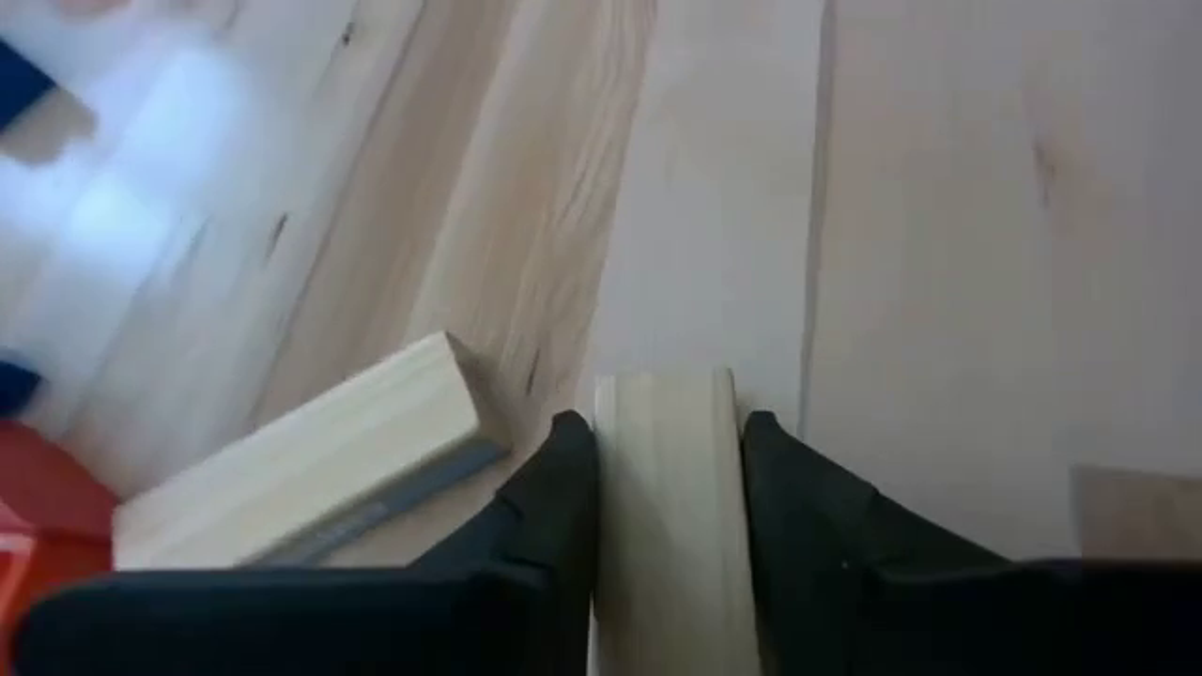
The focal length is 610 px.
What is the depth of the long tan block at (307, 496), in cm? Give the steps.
Actual size ≈ 2.5 cm
Opposite edges: (268, 424), (335, 546)
Apparent size = √((335 - 268)² + (546 - 424)²) = 139 px
Depth = focal length · actual size / apparent size = 610 · 2.5 / 139 = 11.0 cm
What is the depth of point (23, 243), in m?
0.17
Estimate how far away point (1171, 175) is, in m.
0.10
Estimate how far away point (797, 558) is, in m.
0.07
